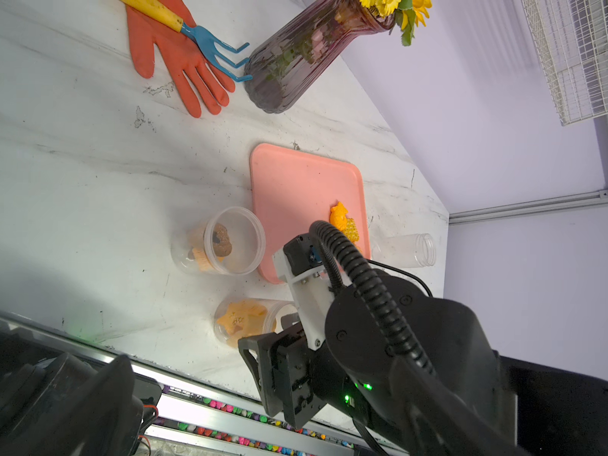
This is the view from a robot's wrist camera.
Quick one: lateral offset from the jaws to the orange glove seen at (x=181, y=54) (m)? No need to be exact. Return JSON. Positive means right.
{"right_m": -0.12}
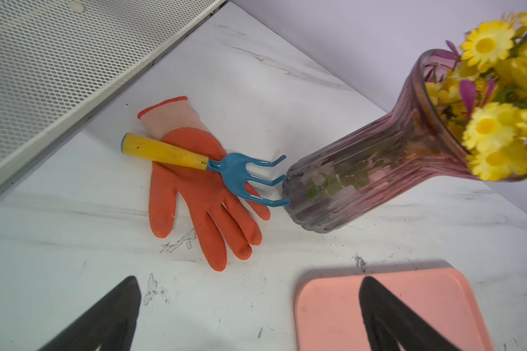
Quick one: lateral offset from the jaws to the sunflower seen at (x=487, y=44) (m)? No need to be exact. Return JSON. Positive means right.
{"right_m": 0.13}
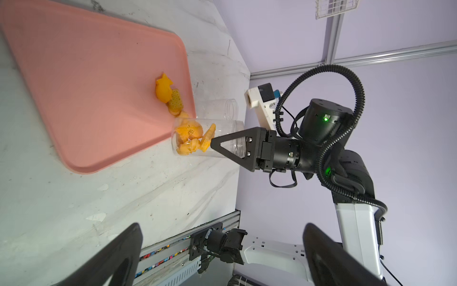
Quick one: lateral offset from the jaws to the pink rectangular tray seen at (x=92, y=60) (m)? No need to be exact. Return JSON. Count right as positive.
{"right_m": -0.21}
